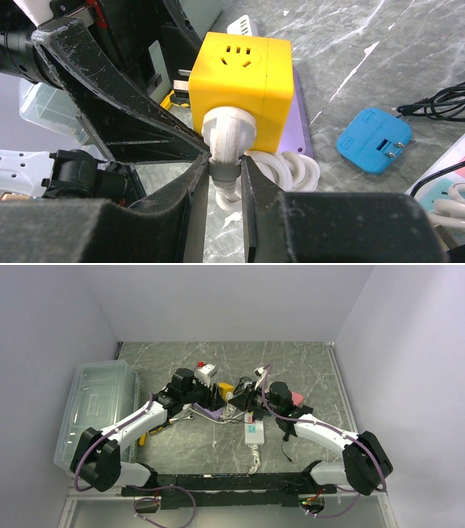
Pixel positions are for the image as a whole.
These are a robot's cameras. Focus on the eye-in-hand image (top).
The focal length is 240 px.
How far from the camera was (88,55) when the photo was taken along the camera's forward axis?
0.12 m

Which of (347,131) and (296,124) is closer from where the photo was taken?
(347,131)

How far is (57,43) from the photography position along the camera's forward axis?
104 millimetres

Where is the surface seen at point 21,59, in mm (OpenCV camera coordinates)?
(-151, -50, 164)

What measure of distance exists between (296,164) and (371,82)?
0.19 m

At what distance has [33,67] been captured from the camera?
165mm

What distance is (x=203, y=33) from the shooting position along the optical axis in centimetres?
53.3

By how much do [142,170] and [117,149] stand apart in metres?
0.36

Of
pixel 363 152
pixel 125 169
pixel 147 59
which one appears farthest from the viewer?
pixel 125 169

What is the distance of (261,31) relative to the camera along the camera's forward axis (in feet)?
1.46

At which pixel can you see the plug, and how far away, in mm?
[228,130], 130 mm

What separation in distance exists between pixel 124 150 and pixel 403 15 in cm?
36.0

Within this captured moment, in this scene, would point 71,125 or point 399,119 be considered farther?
point 71,125

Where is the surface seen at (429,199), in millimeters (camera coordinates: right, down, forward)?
(165, 59, 200)

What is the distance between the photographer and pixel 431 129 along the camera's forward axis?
0.24 meters

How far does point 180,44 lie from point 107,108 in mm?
75

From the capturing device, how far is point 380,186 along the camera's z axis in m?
0.25

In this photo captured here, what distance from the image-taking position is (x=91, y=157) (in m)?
0.44
